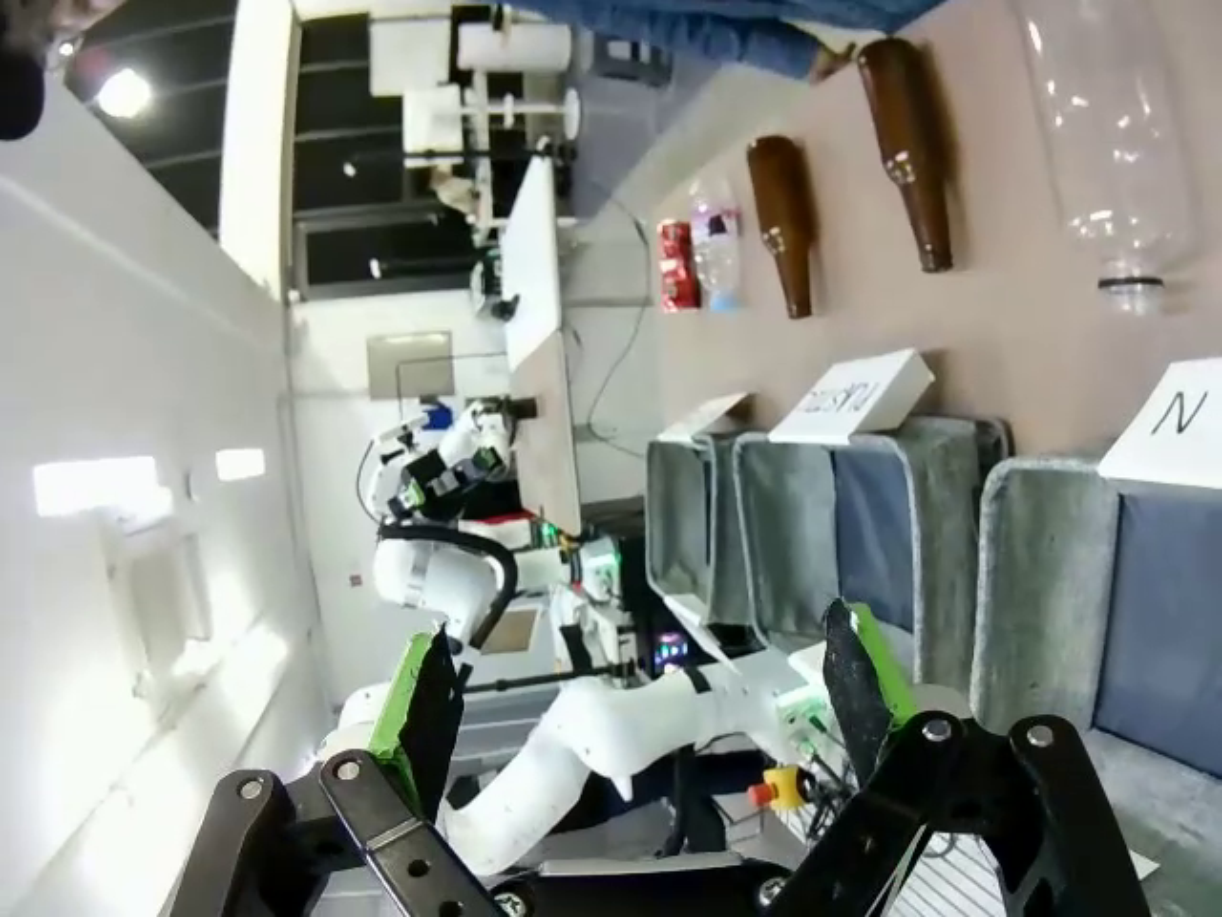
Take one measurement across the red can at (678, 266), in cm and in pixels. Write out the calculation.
Physical size ≈ 12.8 cm
Opposite edges: (676, 221), (681, 309)
Apparent size = √((681 − 676)² + (309 − 221)²) = 88 px
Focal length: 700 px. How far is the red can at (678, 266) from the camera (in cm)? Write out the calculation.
Depth = focal length × physical size / apparent size = 700 × 12.8 / 88 = 101.8 cm
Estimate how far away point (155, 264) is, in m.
2.792
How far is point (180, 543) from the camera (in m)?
2.905
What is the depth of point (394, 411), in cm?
561.9
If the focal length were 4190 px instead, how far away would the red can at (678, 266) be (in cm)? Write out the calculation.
Depth = focal length × physical size / apparent size = 4190 × 12.8 / 88 = 609.5 cm
